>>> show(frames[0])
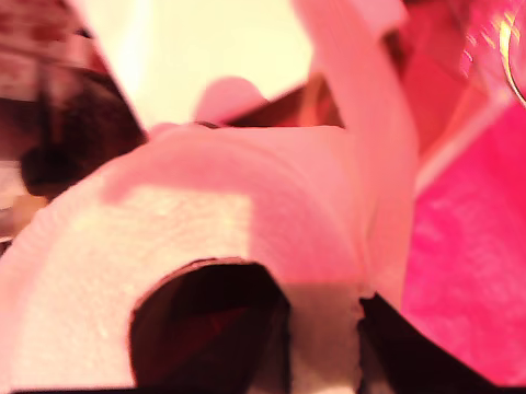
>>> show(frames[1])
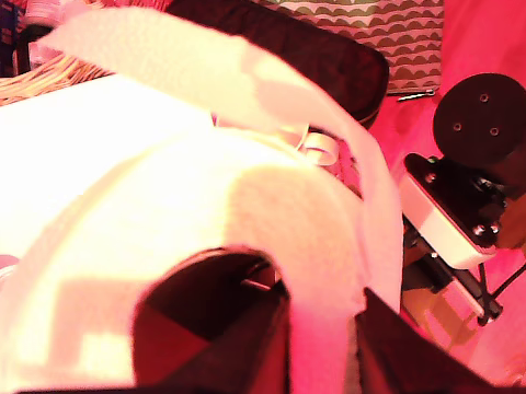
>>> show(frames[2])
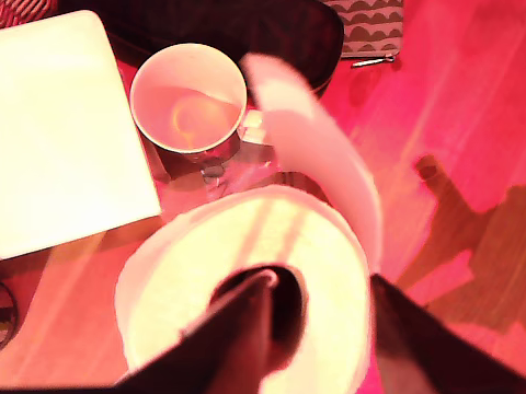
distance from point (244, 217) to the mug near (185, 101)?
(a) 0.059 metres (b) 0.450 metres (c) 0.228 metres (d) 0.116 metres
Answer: (c) 0.228 metres
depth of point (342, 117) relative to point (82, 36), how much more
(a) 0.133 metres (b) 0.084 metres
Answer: (b) 0.084 metres
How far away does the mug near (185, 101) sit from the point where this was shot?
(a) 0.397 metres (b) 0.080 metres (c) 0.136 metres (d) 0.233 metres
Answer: (a) 0.397 metres
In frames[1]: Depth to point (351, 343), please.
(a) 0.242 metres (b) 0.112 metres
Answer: (b) 0.112 metres
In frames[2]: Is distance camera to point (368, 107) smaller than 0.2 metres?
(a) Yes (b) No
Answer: (b) No
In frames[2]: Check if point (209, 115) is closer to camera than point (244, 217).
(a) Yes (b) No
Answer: (b) No
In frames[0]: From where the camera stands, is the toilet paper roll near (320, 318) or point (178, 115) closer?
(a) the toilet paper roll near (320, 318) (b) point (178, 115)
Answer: (a) the toilet paper roll near (320, 318)
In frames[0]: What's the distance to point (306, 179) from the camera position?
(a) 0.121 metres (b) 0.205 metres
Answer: (a) 0.121 metres
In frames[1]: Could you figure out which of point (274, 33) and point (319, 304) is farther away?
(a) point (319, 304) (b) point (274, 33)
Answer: (b) point (274, 33)
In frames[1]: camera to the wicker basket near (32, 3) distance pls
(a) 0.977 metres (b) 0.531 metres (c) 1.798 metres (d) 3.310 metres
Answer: (b) 0.531 metres
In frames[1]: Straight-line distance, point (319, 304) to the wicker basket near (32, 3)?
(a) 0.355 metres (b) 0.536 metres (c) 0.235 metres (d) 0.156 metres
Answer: (b) 0.536 metres
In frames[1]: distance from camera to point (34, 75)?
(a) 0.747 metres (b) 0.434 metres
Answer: (b) 0.434 metres
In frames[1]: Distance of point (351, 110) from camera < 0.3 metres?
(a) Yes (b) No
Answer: (b) No
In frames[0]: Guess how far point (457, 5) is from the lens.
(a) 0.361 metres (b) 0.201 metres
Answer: (a) 0.361 metres
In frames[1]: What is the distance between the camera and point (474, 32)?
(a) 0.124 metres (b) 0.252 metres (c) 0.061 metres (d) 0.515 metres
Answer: (d) 0.515 metres
